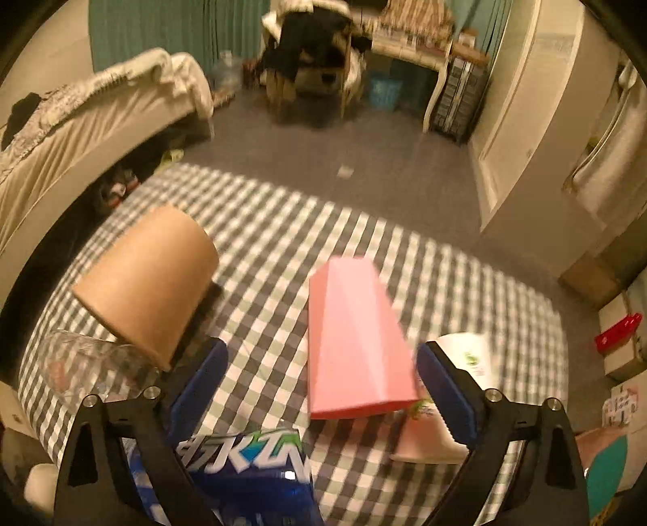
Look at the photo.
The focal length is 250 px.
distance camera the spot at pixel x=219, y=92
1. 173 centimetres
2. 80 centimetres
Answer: 1
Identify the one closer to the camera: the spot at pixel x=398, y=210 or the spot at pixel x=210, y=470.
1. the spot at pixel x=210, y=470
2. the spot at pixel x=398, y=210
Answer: 1
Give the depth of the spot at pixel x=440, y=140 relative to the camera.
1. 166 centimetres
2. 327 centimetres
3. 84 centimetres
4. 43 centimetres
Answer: 1
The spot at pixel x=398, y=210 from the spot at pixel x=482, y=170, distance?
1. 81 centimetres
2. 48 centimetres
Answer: 1
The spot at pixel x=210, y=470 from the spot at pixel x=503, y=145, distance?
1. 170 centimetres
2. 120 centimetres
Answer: 1
